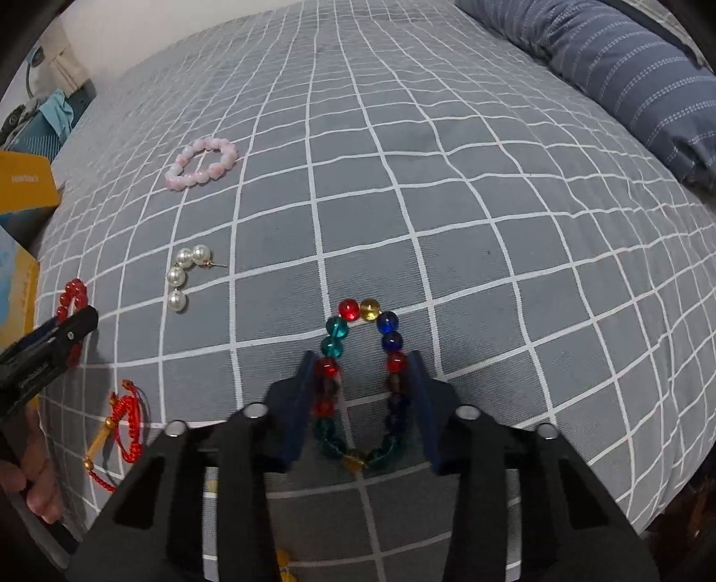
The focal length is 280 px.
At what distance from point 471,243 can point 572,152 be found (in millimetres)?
167

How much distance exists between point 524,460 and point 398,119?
0.229 meters

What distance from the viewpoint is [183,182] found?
0.168m

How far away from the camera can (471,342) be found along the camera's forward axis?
0.119 m

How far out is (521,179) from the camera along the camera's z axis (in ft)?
0.520

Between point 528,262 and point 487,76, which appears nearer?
point 528,262

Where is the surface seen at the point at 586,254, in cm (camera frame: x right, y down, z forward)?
(14.3, -2.4, 13.5)

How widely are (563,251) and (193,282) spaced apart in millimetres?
220

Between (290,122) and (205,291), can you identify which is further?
(290,122)

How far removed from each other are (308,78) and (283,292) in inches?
11.81

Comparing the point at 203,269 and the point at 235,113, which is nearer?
the point at 203,269

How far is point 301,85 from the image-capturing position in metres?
0.249

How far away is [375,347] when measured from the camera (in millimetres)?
120

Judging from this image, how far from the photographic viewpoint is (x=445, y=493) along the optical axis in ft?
0.296

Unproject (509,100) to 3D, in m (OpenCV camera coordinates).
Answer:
(0.155, -0.207, 0.214)

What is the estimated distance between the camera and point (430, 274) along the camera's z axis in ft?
0.434

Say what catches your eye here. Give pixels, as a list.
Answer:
- pink bead bracelet (202,164)
- red cord bracelet (119,430)
- multicoloured bead bracelet (362,376)
- striped blue pillow (626,67)

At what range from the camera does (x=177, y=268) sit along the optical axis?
0.436 feet
